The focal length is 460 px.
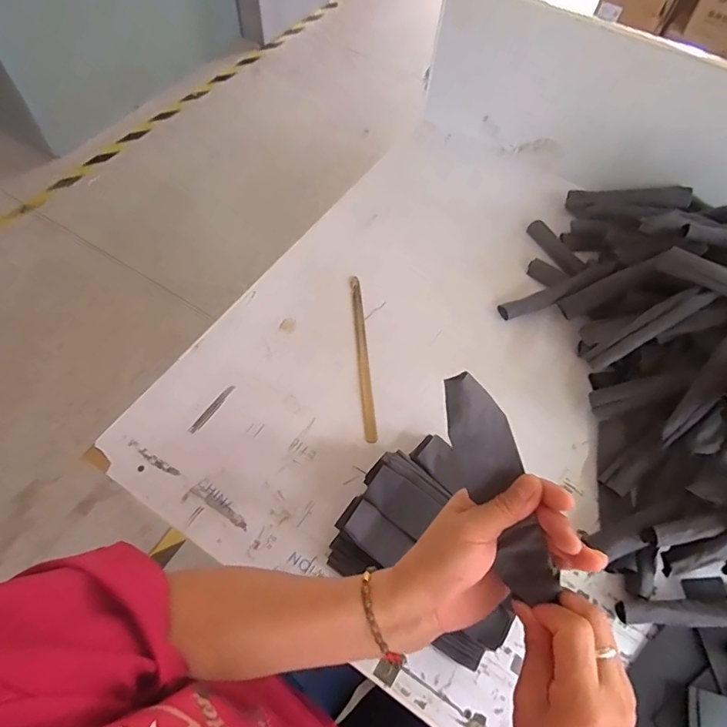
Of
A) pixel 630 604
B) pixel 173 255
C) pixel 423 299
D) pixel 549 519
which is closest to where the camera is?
pixel 549 519

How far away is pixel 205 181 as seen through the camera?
6.637 feet

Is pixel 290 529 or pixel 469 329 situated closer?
pixel 290 529

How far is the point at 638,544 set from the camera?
1.751 feet

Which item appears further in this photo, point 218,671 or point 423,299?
point 423,299

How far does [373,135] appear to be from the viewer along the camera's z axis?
2224 millimetres

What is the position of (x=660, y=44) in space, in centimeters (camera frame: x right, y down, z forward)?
(46.7, -50.2, 72.8)

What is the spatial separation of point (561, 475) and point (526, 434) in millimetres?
66

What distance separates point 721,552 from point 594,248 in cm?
48.9

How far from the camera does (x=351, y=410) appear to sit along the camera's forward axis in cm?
62.4

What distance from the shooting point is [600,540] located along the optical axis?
1.763 feet

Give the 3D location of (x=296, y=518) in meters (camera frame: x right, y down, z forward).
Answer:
(-0.080, 0.185, 0.553)

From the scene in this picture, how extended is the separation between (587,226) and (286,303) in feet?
1.707

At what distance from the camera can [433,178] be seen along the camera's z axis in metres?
0.868

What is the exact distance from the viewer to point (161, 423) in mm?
603

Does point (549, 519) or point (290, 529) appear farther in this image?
point (290, 529)

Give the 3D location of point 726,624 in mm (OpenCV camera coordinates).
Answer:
(390, 280, 497)

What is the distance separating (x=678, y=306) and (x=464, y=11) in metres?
0.577

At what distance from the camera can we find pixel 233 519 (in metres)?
0.549

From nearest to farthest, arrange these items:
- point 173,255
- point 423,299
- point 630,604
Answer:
1. point 630,604
2. point 423,299
3. point 173,255

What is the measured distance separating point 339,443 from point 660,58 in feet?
2.596

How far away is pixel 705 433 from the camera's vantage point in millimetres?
542

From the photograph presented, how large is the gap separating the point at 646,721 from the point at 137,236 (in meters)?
2.102
